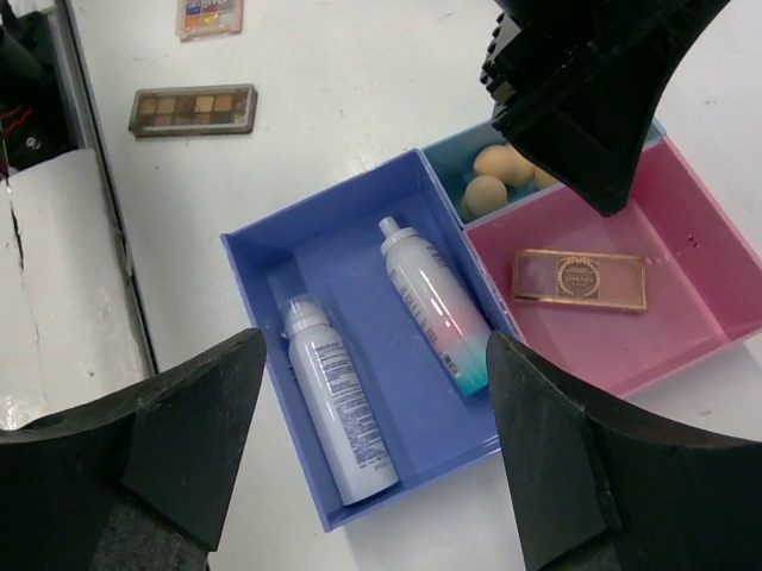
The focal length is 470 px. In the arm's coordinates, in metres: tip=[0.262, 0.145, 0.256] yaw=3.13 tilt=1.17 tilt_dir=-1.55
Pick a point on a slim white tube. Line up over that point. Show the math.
Slim white tube: pixel (339, 403)
Going straight down, the gripper lands at: (410, 393)
Gap right in the image ≈ -0.050 m
Gap up in the image ≈ -0.010 m
Image right, in the arm's axes = (cos(yaw), sin(yaw)) = (cos(3.13), sin(3.13)) = (-1.000, 0.012)
Image up, in the arm's axes = (-sin(yaw), cos(yaw)) = (-0.012, -1.000)
Move = gap right × image right + gap up × image up = -0.050 × (-1.000, 0.012) + (-0.010) × (-0.012, -1.000) = (0.050, 0.009) m
New position = tip + move = (0.262, 0.145) + (0.050, 0.009) = (0.312, 0.154) m
Distance to move = √(0.050² + 0.009²) = 0.051 m
Lined up before moving (within 0.02 m)? 0.051 ≥ 0.02, so no
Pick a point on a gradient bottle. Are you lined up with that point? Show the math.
Gradient bottle: pixel (433, 307)
Going straight down, the gripper lands at: (410, 393)
Gap right in the image ≈ 0.020 m
Gap up in the image ≈ 0.060 m
Image right, in the arm's axes = (cos(yaw), sin(yaw)) = (cos(3.13), sin(3.13)) = (-1.000, 0.012)
Image up, in the arm's axes = (-sin(yaw), cos(yaw)) = (-0.012, -1.000)
Move = gap right × image right + gap up × image up = 0.020 × (-1.000, 0.012) + 0.060 × (-0.012, -1.000) = (-0.021, -0.060) m
New position = tip + move = (0.262, 0.145) + (-0.021, -0.060) = (0.241, 0.085) m
Distance to move = √((-0.021)² + (-0.060)²) = 0.064 m
Lined up (within 0.02 m)? 0.064 ≥ 0.02, so no
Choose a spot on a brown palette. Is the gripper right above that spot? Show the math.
Brown palette: pixel (193, 108)
Going straight down, the gripper lands at: (410, 393)
Gap right in the image ≈ -0.222 m
Gap up in the image ≈ 0.285 m
Image right, in the arm's axes = (cos(yaw), sin(yaw)) = (cos(3.13), sin(3.13)) = (-1.000, 0.012)
Image up, in the arm's axes = (-sin(yaw), cos(yaw)) = (-0.012, -1.000)
Move = gap right × image right + gap up × image up = -0.222 × (-1.000, 0.012) + 0.285 × (-0.012, -1.000) = (0.219, -0.288) m
New position = tip + move = (0.262, 0.145) + (0.219, -0.288) = (0.481, -0.143) m
Distance to move = √(0.219² + (-0.288)²) = 0.362 m
Lined up (within 0.02 m)? 0.362 ≥ 0.02, so no
